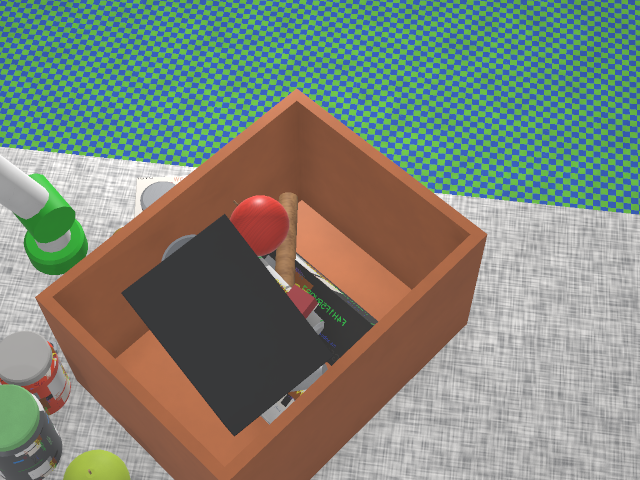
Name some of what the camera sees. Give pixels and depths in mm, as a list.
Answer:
- box (228, 324): 1086 mm

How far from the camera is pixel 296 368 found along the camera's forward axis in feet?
3.595

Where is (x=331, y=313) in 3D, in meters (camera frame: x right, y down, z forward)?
(0.014, 0.089, 1.296)

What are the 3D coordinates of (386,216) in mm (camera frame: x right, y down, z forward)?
(82, -29, 1321)

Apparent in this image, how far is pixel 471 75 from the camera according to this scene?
2488 mm

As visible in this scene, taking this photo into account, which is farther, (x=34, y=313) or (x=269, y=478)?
(x=34, y=313)

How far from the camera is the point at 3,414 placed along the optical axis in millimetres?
1197

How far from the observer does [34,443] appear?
1.204 m

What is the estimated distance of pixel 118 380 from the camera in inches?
43.67

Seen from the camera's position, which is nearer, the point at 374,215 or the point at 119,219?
the point at 374,215

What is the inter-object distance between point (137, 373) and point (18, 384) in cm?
16.2

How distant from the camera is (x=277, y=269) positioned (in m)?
1.312

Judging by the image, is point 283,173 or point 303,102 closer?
point 303,102

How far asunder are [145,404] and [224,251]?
6.92 inches

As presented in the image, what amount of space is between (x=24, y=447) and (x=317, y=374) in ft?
1.101

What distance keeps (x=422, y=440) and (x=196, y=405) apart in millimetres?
280

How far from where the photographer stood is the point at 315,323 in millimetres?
1256

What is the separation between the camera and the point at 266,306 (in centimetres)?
109.4
